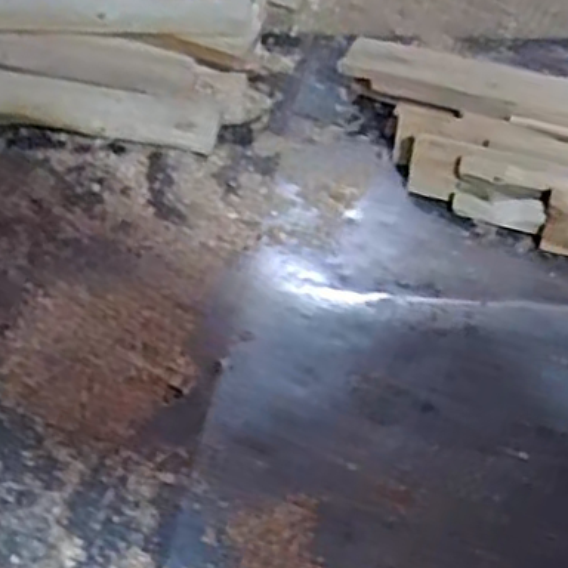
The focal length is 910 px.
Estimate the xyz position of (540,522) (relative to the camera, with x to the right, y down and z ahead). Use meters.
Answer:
(0.218, 0.203, 0.766)

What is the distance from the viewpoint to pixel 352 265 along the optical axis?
0.98 m

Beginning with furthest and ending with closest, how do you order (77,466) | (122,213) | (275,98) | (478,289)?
1. (275,98)
2. (122,213)
3. (478,289)
4. (77,466)

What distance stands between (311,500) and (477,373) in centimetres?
20.4

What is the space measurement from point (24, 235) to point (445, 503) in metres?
0.58

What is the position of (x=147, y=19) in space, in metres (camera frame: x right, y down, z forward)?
(-0.174, -0.337, 1.172)

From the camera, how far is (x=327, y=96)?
1187 mm

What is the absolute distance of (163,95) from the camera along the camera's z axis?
1.16m

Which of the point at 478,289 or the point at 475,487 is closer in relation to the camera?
the point at 475,487

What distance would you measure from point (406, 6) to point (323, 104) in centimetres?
23.4

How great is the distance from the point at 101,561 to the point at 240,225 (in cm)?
40.9

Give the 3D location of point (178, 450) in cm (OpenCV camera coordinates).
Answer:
(-9.7, 15.3, 84.3)

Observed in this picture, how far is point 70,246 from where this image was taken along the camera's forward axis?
1.05 metres

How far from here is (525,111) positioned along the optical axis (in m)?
1.01

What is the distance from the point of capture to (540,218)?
962mm

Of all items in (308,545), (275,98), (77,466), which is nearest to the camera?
(308,545)

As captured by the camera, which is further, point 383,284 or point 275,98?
point 275,98

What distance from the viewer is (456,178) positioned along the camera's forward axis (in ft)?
3.28

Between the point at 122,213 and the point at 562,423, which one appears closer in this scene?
the point at 562,423

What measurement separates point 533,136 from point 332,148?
0.25 m

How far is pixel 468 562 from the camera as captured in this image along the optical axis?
0.75m

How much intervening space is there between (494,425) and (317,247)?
29.3 centimetres

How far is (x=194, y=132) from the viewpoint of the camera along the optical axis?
1.15 meters
